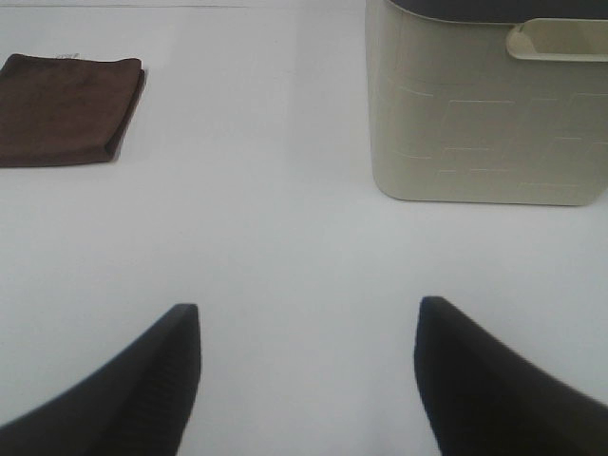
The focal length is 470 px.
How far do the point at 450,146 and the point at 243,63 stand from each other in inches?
12.44

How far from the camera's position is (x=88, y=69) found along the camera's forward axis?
569mm

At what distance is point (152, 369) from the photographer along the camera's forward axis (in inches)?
3.40

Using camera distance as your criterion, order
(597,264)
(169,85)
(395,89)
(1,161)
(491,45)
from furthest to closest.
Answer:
1. (169,85)
2. (1,161)
3. (597,264)
4. (395,89)
5. (491,45)

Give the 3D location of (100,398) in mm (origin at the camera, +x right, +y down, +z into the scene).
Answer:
(-32, 30, 76)

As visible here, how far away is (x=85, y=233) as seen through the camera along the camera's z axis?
0.435m

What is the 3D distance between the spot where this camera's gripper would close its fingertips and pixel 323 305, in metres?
0.275

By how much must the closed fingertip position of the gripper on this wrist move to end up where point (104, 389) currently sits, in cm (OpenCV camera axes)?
(-3.3, -0.2, -4.1)

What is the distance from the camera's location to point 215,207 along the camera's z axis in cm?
45.5

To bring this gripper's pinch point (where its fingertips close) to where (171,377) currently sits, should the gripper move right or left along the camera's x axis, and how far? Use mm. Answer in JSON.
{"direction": "left", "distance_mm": 27}

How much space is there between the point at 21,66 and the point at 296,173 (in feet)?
1.190

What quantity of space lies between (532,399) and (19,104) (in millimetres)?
595

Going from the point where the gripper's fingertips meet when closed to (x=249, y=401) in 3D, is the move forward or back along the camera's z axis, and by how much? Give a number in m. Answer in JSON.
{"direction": "forward", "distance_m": 0.223}

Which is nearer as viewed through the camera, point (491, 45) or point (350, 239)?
point (491, 45)

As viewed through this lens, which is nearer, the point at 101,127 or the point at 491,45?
the point at 491,45

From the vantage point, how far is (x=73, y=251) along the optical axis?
0.423 metres

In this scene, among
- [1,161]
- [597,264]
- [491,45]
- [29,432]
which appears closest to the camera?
[29,432]

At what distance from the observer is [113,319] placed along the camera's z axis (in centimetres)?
38.2

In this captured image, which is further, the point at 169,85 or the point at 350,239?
the point at 169,85

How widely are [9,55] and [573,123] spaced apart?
0.637 meters

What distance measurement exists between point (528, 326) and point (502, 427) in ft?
1.127

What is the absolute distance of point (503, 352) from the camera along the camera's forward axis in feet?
0.296

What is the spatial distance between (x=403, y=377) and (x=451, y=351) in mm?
278

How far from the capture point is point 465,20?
0.299 m

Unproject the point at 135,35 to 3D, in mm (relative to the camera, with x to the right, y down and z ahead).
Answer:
(-224, -234, 637)

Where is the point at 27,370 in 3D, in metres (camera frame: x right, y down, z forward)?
(-0.206, 0.118, 0.356)

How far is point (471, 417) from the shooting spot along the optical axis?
3.47 inches
